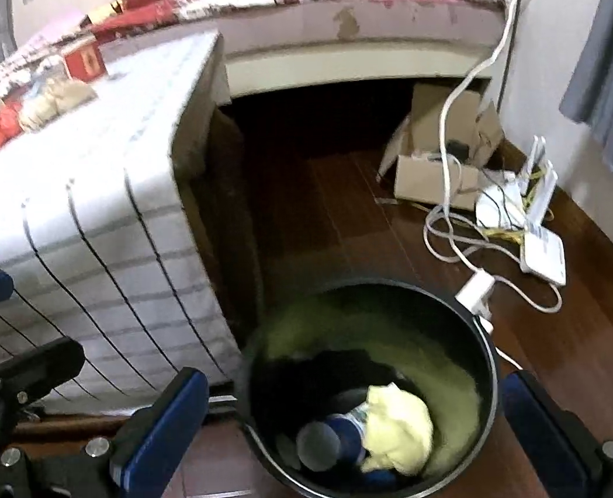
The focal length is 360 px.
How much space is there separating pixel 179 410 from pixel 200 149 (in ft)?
0.664

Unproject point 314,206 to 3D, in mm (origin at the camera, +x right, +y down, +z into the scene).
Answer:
(17, -101, 861)

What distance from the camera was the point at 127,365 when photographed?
0.337 m

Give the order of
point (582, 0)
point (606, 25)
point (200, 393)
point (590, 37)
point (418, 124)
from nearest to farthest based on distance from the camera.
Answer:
1. point (200, 393)
2. point (606, 25)
3. point (590, 37)
4. point (582, 0)
5. point (418, 124)

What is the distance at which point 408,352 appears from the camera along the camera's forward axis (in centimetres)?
44.9

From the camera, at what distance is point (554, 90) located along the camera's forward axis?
66.4cm

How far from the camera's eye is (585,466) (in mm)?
50

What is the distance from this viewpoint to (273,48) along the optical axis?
2.286ft

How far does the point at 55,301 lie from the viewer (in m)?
0.250

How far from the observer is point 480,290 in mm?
553

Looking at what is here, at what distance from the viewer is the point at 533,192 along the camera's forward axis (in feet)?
2.344

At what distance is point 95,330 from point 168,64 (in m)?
0.340

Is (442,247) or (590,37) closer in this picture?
(590,37)

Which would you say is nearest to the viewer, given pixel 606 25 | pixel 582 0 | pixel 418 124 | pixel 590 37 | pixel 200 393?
pixel 200 393

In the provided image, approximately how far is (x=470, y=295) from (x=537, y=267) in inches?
7.88

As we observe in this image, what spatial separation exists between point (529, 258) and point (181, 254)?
0.650m

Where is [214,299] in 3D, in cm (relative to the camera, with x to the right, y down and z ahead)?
(-7.7, 4.1, 29.2)

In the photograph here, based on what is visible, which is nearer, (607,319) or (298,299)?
(298,299)

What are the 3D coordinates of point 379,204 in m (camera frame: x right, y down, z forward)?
(0.174, -0.108, 0.849)

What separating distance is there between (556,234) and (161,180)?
0.853m

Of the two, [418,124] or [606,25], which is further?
[418,124]

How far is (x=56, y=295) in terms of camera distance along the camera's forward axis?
0.809ft

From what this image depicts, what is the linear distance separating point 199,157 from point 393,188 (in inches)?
28.25
